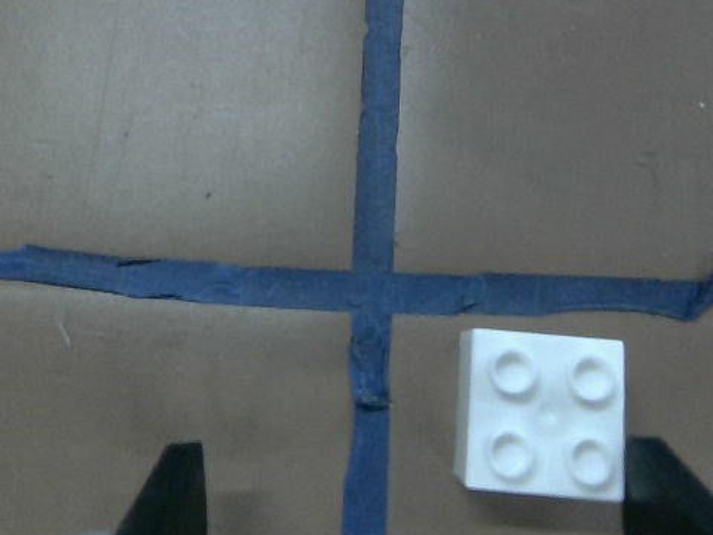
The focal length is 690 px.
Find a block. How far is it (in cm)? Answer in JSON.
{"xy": [539, 427], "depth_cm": 14.2}
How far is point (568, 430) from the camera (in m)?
0.142
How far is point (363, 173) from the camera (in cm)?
17.6
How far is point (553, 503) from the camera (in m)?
0.157
